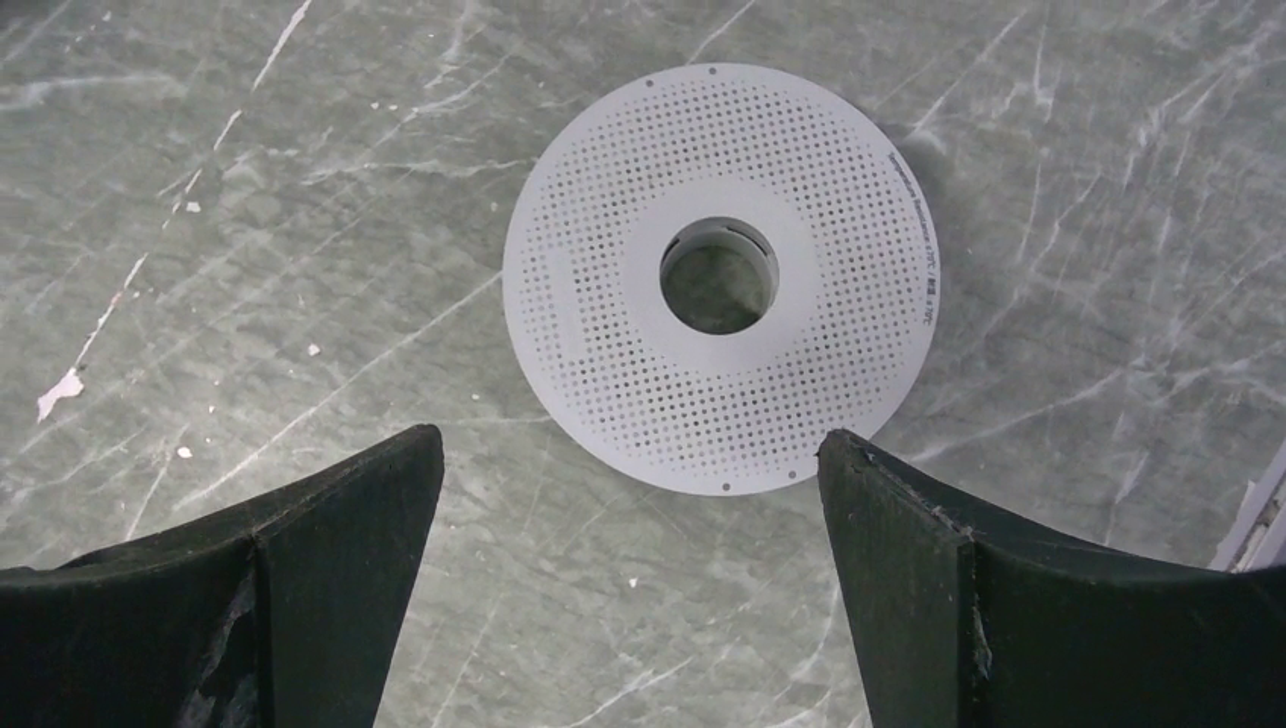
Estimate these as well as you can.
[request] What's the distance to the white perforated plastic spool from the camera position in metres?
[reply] 0.304
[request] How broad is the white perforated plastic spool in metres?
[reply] 0.198
